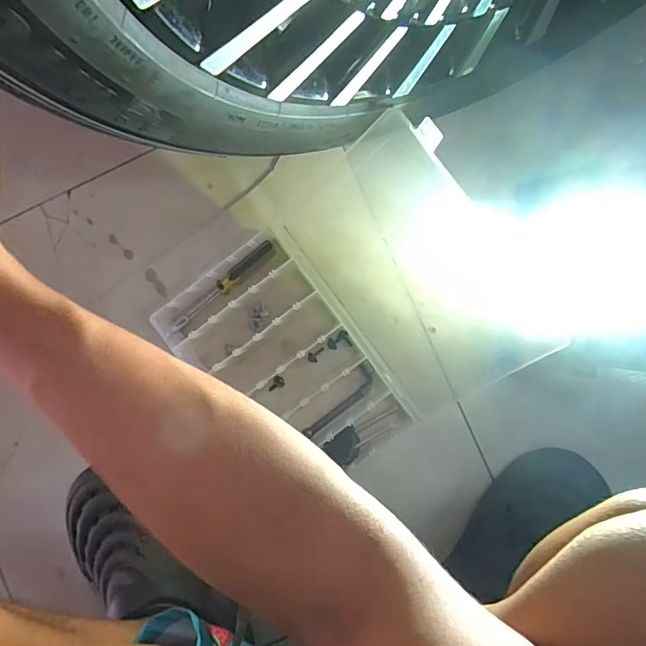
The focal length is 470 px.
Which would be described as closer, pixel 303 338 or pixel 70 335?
pixel 70 335

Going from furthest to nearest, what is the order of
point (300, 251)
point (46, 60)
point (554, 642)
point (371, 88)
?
1. point (300, 251)
2. point (371, 88)
3. point (46, 60)
4. point (554, 642)

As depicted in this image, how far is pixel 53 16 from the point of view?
207 millimetres

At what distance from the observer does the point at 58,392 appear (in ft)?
0.707

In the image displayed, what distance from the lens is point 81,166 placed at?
0.606 m

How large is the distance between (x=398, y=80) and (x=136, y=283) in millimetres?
369

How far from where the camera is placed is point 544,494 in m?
0.465

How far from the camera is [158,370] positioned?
0.229 meters

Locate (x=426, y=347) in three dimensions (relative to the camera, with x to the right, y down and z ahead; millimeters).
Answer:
(116, 27, 527)

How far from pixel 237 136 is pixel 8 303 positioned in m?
0.223

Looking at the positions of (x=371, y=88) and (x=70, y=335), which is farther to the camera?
(x=371, y=88)

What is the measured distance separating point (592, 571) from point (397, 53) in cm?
36.2

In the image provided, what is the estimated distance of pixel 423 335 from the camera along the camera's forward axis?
529mm

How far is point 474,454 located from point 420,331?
15.1cm

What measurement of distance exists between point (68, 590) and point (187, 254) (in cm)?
43.1

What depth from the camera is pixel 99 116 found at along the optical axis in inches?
11.26

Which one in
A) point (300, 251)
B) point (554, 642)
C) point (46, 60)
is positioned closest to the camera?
point (554, 642)

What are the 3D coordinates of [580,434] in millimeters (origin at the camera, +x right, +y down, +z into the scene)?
(302, 131, 552)

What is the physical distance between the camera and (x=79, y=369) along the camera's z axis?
0.216 m

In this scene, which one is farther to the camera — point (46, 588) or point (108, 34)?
point (46, 588)

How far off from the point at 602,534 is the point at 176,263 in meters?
0.500

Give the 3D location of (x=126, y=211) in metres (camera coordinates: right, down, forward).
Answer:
(-0.240, -0.136, 0.574)

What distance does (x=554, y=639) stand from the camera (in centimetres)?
19.8
